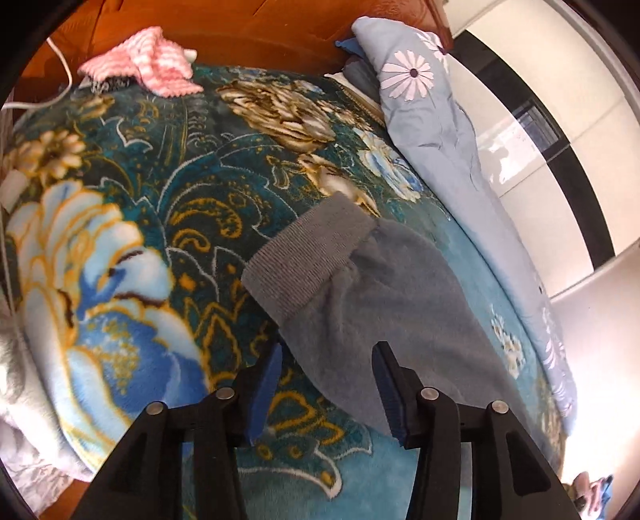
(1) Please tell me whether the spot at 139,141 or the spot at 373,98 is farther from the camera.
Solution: The spot at 373,98.
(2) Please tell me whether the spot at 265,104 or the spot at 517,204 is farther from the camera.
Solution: The spot at 517,204.
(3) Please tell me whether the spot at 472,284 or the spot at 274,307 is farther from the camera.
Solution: The spot at 472,284.
